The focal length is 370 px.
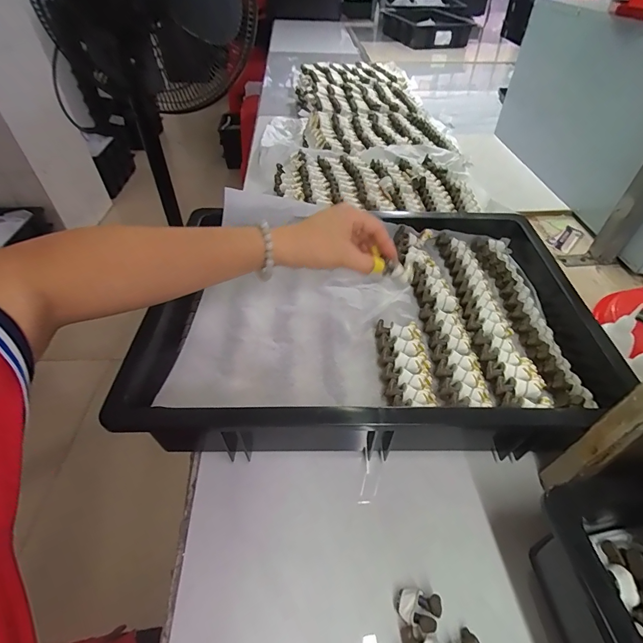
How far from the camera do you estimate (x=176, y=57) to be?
0.79 m

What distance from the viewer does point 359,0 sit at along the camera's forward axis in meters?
2.12

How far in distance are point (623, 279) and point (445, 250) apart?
321mm

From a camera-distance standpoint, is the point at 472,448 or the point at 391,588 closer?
the point at 391,588

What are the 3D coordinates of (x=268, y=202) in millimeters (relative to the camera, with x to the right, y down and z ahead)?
(-68, -155, 476)

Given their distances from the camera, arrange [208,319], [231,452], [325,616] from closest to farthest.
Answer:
[325,616], [231,452], [208,319]

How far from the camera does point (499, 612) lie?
0.930ft

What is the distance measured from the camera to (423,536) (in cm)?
31.7

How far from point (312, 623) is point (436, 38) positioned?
1.94m

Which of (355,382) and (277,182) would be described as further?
(277,182)

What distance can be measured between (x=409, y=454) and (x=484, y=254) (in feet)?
0.90

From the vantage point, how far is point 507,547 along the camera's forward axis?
316 millimetres

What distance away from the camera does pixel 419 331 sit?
0.39 metres

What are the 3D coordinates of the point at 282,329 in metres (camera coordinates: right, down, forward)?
(-0.041, 0.008, 0.397)

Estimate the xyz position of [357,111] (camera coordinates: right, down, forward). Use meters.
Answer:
(0.093, -0.531, 0.912)

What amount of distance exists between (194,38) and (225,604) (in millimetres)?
968

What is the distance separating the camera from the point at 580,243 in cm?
61.5

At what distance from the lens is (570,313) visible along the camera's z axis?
41.0 centimetres

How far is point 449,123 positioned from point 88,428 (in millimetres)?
1298

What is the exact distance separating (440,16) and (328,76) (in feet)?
4.01

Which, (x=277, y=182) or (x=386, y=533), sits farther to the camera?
(x=277, y=182)

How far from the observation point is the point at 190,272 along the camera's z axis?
33.6 cm

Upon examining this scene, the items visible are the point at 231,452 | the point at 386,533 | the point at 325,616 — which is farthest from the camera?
the point at 231,452
